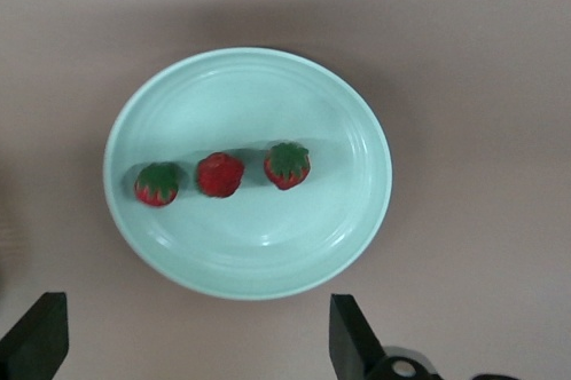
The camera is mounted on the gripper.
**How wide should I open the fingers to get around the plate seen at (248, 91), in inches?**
7.7 in

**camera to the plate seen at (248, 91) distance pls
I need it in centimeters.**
29.8 cm

